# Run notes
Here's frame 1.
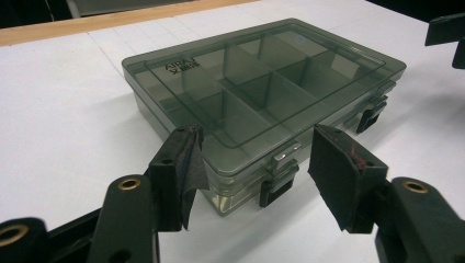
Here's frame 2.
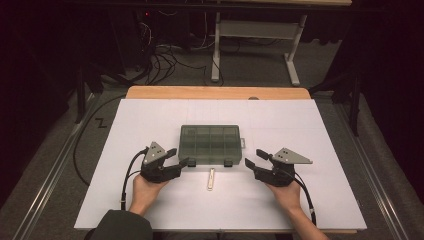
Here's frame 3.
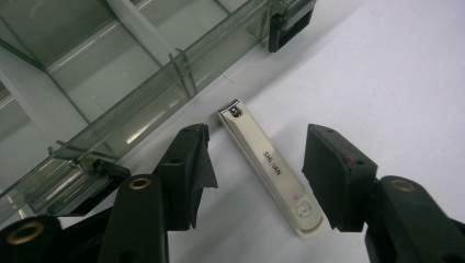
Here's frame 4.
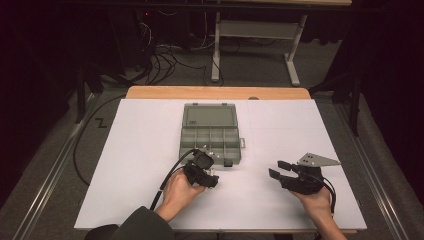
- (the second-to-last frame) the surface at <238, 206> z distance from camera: 11.3 cm.
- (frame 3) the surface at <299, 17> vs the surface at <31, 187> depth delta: 3.5 cm.
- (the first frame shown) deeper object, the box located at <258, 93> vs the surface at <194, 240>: The box located at <258, 93>.
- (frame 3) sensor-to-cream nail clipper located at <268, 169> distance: 10.4 cm.
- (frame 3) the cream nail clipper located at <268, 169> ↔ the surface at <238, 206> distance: 2.5 cm.
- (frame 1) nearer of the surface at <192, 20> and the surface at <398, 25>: The surface at <192, 20>.
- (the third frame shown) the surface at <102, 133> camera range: 8.2 cm.
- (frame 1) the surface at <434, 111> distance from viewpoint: 25.0 cm.
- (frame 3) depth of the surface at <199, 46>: 8.5 cm.
